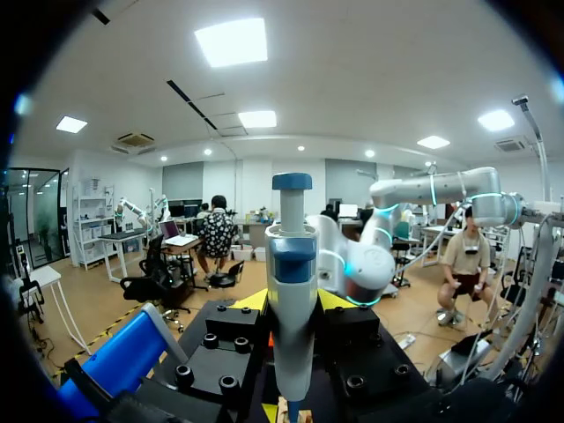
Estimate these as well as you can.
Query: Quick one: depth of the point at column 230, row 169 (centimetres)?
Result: 517.5 centimetres from the camera.
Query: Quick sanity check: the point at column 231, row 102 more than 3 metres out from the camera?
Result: no
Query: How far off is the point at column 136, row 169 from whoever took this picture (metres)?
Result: It's about 3.847 metres away.
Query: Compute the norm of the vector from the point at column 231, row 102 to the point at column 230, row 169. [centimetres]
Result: Roughly 312.8 centimetres in a straight line.
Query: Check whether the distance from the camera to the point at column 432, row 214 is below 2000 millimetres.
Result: no
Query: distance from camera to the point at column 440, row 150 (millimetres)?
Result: About 3469 millimetres from the camera.
